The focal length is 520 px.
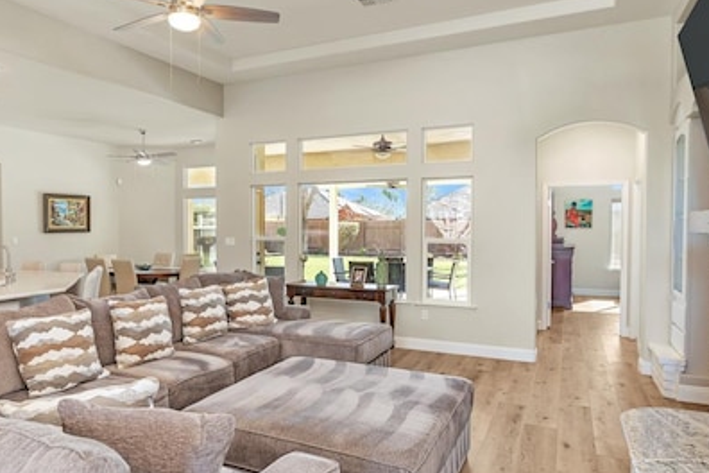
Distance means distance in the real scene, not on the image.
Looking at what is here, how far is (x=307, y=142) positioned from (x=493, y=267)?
2.61 meters

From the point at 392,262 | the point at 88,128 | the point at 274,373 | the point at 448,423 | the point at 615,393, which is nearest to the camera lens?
the point at 448,423

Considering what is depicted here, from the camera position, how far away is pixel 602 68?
509 centimetres

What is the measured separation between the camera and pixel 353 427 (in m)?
2.29

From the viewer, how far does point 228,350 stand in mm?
3537

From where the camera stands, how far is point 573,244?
9.98 meters

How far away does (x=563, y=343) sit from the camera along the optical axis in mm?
6239

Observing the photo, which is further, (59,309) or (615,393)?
(615,393)

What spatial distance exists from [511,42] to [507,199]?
155cm

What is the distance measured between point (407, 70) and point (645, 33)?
217cm

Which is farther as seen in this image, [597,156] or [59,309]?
[597,156]

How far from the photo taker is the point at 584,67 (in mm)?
5139

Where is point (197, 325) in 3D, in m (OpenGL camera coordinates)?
(-1.17, -0.66, -3.78)

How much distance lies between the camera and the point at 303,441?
2171 millimetres

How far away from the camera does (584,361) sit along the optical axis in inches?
215

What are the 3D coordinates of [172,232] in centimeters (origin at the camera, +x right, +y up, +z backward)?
(-348, 8, -968)

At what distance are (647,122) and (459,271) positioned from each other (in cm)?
218

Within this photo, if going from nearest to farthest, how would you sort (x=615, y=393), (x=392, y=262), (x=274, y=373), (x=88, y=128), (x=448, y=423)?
(x=448, y=423), (x=274, y=373), (x=615, y=393), (x=392, y=262), (x=88, y=128)

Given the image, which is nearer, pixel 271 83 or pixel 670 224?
pixel 670 224

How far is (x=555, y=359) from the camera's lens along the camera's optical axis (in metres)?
5.49

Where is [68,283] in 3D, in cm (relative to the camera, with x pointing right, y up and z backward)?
(-258, -43, -448)

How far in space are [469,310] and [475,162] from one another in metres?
1.55

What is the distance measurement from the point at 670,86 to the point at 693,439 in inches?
131
